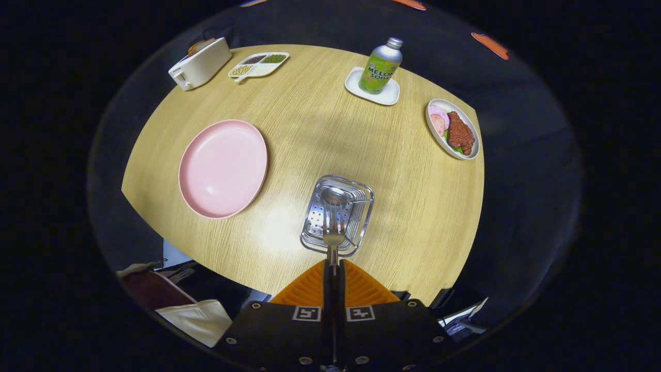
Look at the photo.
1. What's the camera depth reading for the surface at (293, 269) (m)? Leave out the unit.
0.271
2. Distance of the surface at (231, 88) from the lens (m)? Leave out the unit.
0.292
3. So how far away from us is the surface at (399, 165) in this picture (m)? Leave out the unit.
0.319
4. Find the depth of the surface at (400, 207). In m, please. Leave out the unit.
0.307
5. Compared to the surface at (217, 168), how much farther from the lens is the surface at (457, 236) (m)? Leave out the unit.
0.046
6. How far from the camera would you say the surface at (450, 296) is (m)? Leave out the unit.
0.284
